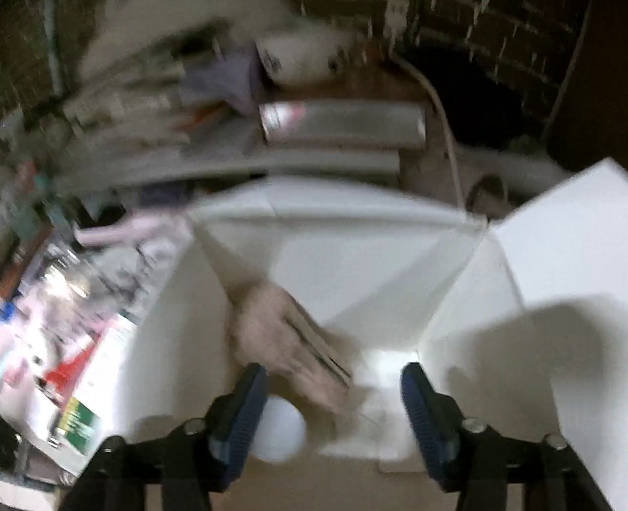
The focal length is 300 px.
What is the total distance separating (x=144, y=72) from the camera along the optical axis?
293mm

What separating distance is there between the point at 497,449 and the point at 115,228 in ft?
1.279

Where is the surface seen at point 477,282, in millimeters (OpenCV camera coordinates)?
(80, 12, 129)

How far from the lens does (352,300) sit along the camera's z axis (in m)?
0.172

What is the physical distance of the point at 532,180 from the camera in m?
0.268

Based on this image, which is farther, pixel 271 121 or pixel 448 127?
pixel 271 121

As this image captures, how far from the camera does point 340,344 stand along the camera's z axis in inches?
8.15

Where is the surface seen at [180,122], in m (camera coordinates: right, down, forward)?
(-0.157, -0.160, 0.301)

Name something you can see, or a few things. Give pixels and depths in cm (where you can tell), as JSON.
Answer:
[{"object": "fluffy pink hair clip", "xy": [287, 346], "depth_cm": 16.8}, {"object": "white cup", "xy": [280, 428]}]

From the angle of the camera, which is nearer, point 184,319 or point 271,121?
point 184,319

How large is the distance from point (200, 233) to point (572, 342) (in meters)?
0.170

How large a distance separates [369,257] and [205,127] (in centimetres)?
26.2

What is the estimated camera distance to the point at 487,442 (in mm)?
58

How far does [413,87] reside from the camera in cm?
25.6

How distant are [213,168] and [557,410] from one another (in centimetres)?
32.0

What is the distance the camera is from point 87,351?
0.698ft

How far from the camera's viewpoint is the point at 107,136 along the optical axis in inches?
11.82

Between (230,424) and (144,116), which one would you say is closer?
(230,424)
